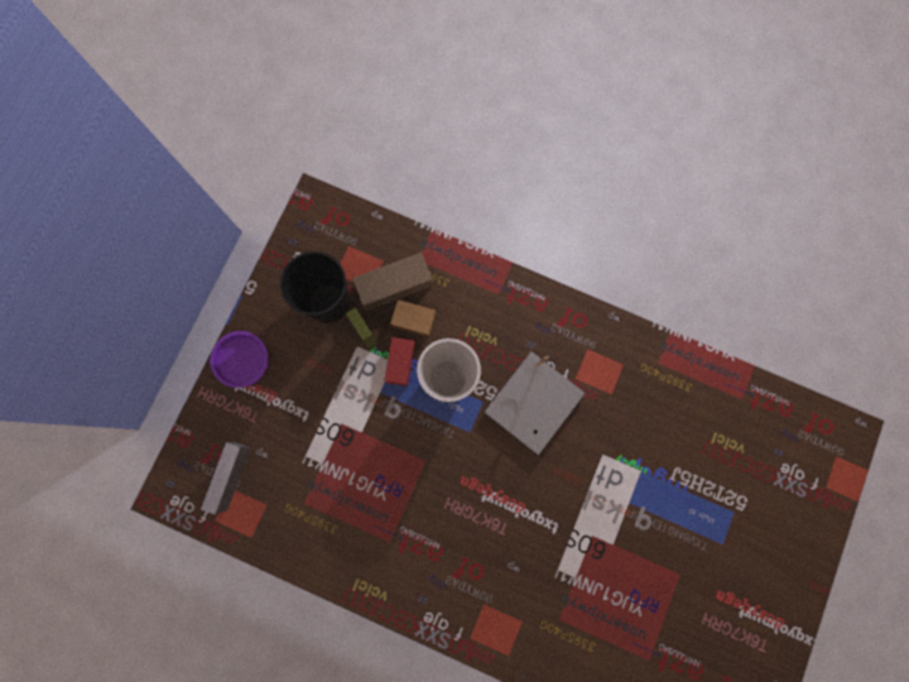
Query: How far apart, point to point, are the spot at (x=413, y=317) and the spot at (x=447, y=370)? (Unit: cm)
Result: 8.6 centimetres
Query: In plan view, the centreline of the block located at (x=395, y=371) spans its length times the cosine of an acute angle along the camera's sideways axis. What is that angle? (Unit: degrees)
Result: 81°
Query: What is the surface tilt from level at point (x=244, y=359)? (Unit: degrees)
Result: 0°
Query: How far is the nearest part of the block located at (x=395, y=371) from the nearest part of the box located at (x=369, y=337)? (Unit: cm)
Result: 2.0 centimetres
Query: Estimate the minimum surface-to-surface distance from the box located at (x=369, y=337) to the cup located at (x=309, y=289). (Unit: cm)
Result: 1.0 centimetres
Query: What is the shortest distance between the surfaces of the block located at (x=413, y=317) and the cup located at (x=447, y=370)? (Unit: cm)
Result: 3.4 centimetres
